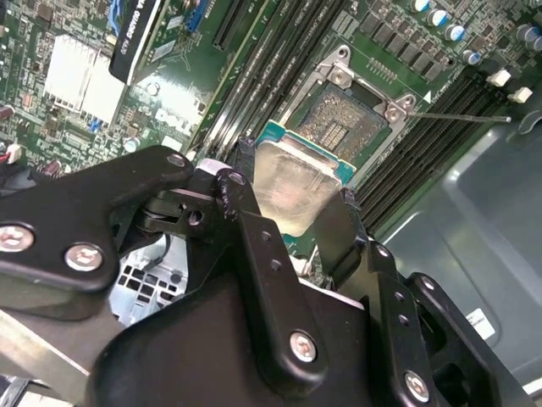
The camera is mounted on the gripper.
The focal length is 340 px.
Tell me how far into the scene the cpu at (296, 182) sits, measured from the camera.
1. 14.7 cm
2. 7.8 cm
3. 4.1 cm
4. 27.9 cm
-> 1
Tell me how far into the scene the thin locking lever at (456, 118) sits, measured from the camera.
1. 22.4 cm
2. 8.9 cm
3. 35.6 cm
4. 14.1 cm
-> 1
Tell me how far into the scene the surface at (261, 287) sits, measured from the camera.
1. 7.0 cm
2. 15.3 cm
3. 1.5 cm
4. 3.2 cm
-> 1
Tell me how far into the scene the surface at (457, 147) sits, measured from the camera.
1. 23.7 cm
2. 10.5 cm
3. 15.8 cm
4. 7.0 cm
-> 1
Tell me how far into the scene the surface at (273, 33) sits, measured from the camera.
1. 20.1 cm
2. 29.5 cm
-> 1
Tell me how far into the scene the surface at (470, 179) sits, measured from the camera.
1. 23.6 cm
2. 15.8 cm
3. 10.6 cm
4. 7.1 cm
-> 1
